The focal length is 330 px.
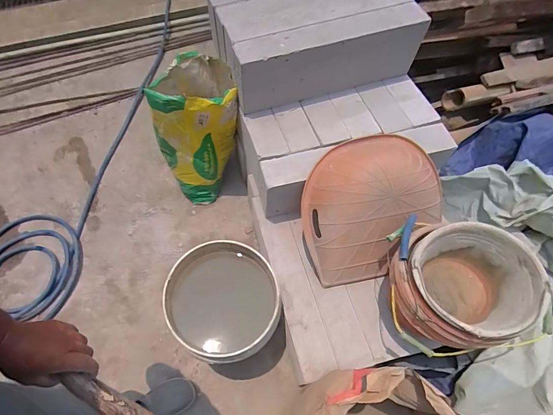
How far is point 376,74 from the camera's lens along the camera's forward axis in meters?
1.17

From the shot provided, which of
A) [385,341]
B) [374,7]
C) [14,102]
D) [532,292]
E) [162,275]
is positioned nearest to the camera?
[532,292]

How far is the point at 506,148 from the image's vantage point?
1.26m

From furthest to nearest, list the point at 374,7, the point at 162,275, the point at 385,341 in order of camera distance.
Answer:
the point at 162,275 → the point at 374,7 → the point at 385,341

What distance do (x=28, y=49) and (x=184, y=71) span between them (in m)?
1.50

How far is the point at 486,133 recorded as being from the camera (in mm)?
1328

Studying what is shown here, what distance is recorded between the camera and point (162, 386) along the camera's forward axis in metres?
1.06

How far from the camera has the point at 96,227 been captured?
134.2 centimetres

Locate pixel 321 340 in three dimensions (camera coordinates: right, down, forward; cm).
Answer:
(12.2, 37.6, 96.4)

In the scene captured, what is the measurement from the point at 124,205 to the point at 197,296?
65.4 centimetres

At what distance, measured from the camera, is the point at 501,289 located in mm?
860

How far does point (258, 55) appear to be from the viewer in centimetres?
95.8

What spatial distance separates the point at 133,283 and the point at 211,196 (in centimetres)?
46.2

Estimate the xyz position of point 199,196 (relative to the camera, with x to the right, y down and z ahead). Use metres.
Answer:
(-0.328, -0.048, 1.387)

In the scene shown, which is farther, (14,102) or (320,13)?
(14,102)

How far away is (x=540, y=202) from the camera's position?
3.723 feet

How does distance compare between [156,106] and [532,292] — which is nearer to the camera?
[532,292]

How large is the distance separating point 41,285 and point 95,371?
1.01 meters

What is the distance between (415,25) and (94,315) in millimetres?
1458

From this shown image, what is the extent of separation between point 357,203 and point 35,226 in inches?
52.47

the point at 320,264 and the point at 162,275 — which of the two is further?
the point at 162,275

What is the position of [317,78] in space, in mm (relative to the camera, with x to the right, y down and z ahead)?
(129, -416, 1092)

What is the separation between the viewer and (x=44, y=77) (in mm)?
1807
